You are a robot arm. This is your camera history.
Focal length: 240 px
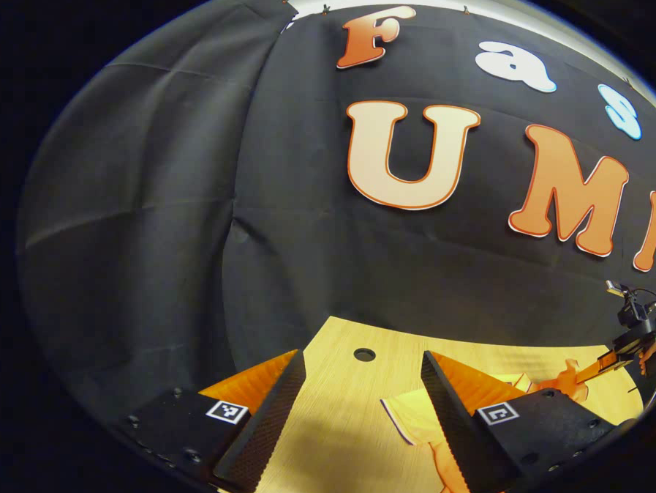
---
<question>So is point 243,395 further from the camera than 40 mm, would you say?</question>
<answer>Yes</answer>
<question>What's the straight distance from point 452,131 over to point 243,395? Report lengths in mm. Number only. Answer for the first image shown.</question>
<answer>623</answer>
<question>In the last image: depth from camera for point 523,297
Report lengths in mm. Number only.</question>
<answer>453</answer>
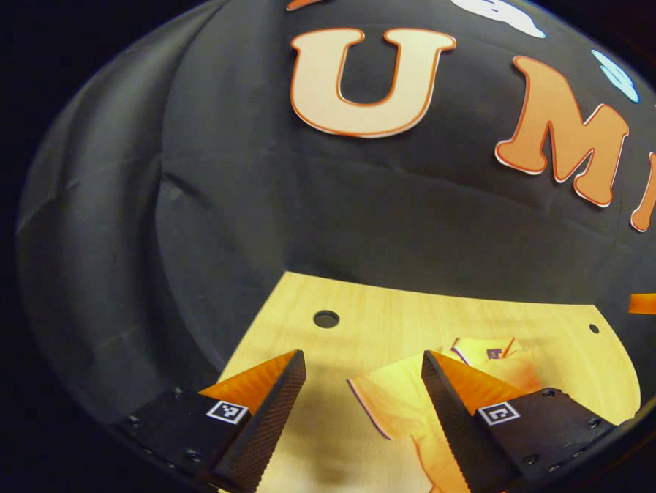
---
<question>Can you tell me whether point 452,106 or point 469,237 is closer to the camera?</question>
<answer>point 452,106</answer>
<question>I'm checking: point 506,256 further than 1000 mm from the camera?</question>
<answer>No</answer>
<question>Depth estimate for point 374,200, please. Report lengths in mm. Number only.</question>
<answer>473</answer>
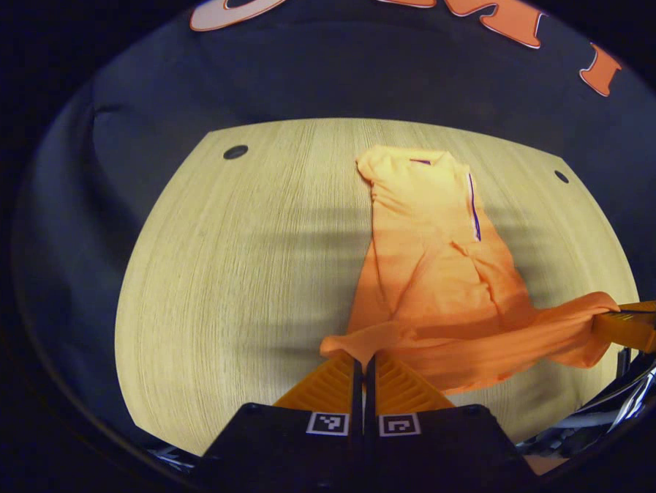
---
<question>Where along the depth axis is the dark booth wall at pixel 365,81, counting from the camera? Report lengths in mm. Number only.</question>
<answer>383</answer>
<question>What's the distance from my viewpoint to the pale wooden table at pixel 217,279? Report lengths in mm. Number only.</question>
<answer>285</answer>
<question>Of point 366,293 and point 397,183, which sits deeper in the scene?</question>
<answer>point 397,183</answer>
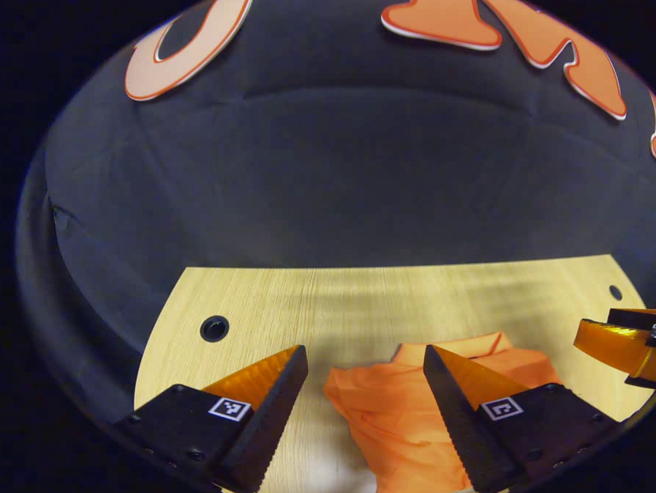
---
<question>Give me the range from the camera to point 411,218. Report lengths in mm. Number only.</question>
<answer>311</answer>
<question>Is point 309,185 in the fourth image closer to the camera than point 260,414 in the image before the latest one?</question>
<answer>No</answer>
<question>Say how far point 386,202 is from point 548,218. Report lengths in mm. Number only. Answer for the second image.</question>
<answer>369</answer>
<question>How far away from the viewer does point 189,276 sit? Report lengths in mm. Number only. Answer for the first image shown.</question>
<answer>531</answer>
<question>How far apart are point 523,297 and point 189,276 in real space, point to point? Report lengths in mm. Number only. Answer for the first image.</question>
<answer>889</answer>
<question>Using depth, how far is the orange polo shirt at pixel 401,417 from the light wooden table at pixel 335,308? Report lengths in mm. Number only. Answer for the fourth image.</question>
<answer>206</answer>
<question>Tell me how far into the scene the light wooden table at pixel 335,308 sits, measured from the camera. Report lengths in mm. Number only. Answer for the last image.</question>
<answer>347</answer>
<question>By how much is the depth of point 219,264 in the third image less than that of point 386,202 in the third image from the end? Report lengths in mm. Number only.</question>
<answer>167</answer>
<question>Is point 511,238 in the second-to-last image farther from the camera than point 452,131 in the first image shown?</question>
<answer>No</answer>
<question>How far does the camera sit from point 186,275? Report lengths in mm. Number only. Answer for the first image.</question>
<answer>521</answer>
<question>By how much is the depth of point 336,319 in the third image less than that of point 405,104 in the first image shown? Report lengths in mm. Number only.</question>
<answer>223</answer>
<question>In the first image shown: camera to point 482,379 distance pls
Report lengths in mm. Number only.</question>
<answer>83</answer>
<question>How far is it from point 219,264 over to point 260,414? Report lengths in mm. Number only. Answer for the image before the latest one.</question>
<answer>269</answer>
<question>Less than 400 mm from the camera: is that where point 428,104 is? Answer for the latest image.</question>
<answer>Yes</answer>
